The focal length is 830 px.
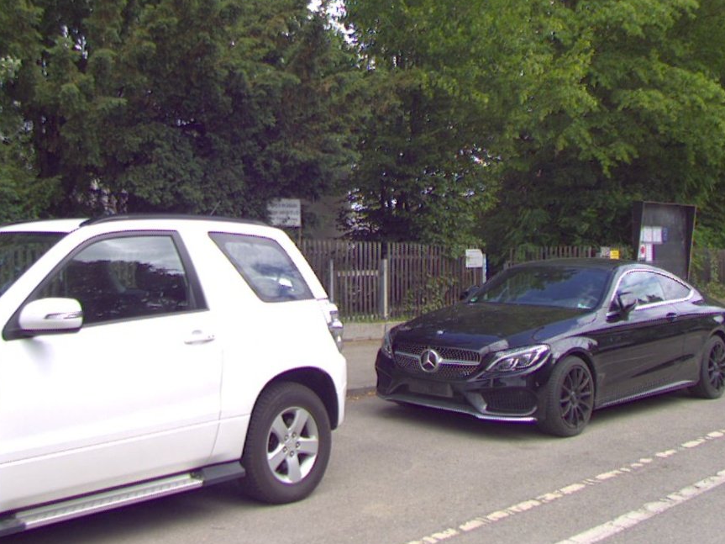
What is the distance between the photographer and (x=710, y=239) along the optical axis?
22.7 m

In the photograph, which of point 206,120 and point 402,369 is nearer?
point 402,369

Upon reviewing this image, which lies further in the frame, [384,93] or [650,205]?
[650,205]

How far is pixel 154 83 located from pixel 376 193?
6223mm

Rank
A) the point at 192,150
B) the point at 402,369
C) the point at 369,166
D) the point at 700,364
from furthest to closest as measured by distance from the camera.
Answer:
the point at 369,166, the point at 192,150, the point at 700,364, the point at 402,369

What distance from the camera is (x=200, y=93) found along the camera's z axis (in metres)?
9.92

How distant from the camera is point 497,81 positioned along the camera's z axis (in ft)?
42.8

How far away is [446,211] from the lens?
14.0 metres

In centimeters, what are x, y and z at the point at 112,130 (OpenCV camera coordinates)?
(-301, -163, 964)

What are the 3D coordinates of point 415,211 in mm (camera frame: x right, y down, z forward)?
(818, -972, 14023)

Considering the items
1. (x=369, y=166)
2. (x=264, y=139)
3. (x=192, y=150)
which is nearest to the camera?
(x=192, y=150)

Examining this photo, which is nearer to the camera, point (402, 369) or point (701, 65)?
point (402, 369)

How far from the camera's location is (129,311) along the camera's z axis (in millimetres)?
4821

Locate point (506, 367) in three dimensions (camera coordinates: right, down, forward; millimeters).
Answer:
(1120, 737, 7015)

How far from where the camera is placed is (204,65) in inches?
373

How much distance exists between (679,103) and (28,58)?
13.0 meters

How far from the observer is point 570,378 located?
7.26 meters

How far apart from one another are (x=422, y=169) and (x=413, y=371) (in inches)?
256

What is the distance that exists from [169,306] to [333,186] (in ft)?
28.8

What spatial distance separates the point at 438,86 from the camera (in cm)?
1357

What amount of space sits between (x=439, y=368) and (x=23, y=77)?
21.7ft

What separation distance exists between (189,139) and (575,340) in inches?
207

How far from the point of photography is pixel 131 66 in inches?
362
